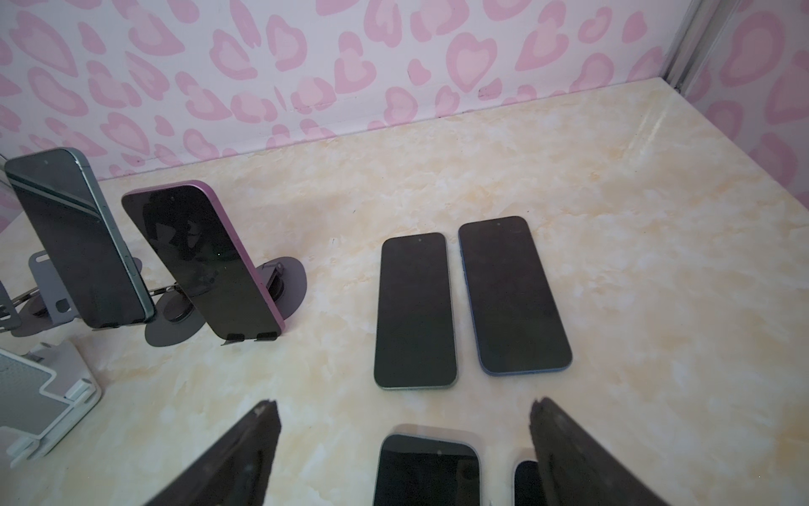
The taller phone at x=521, y=336 is placed, relative to the purple-edged phone at x=178, y=215, to the right in this shot.
Along the image's vertical axis, the taller phone at x=521, y=336 is displaced from the purple-edged phone at x=178, y=215 in this direction: down.
